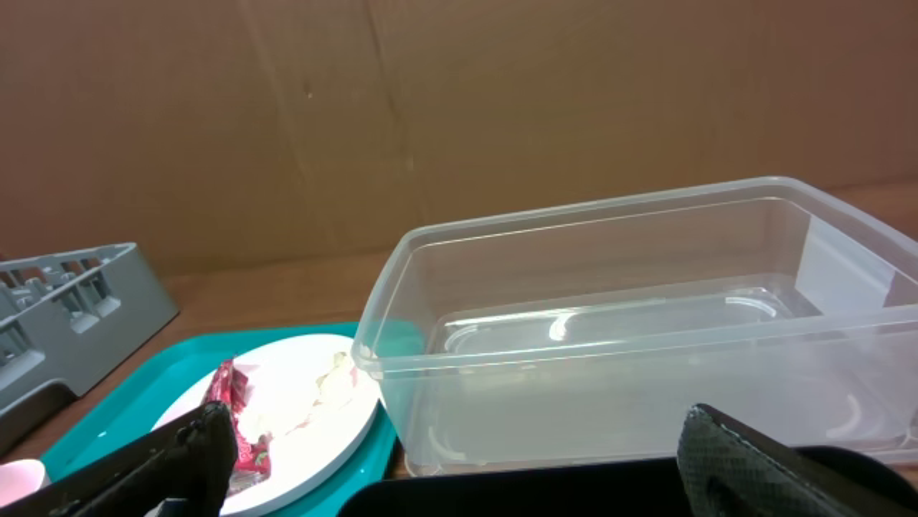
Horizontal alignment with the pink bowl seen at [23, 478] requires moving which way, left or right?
Left
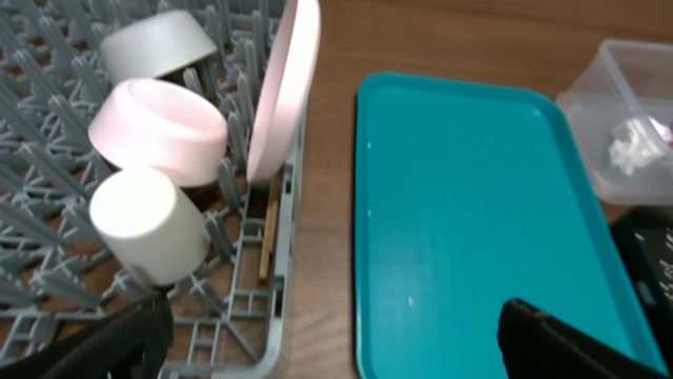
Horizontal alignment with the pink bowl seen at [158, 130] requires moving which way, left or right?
Left
